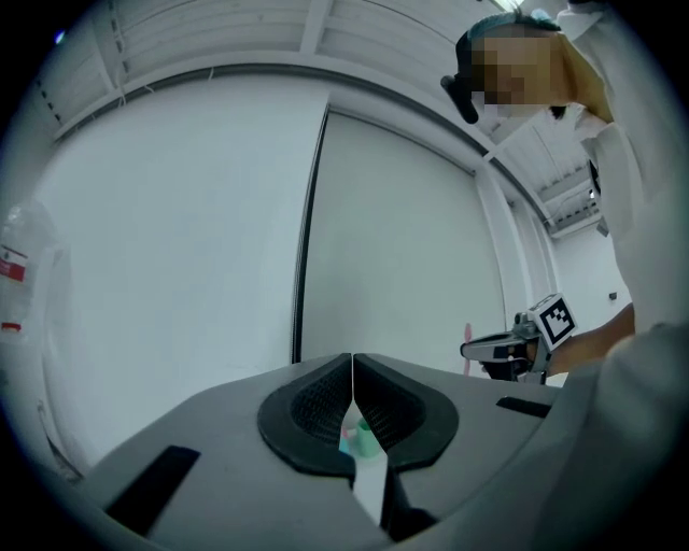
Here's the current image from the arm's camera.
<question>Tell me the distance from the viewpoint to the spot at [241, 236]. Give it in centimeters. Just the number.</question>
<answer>37.2</answer>
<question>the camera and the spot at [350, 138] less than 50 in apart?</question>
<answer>yes</answer>
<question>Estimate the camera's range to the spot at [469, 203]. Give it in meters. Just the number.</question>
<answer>1.062</answer>
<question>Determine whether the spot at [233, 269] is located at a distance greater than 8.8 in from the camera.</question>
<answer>yes</answer>
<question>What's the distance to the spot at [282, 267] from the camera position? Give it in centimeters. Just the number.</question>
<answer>38.8</answer>
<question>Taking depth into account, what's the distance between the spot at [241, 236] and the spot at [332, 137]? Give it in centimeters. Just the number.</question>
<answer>83.8</answer>
